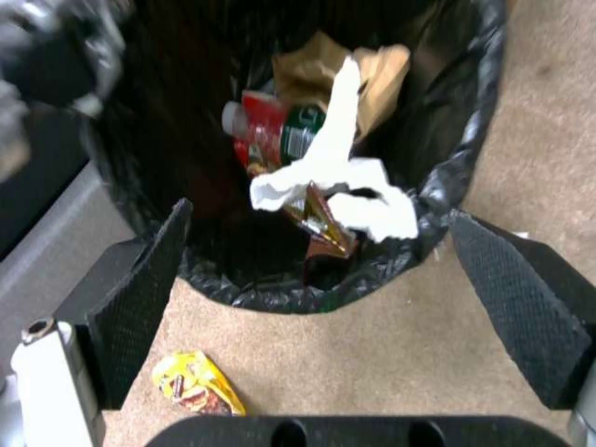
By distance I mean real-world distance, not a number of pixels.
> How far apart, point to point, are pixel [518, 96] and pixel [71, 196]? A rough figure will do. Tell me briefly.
About 74 cm, straight-line.
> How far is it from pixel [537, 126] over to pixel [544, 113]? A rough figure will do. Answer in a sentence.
It comes to 2 cm.
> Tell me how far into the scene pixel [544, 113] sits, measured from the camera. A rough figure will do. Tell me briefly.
Roughly 46 cm.
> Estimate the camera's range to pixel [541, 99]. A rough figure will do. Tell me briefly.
47 cm from the camera.
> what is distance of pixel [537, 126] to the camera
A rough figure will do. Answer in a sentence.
I'd estimate 46 cm.
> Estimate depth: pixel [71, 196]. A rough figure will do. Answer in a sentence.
That's 49 cm.
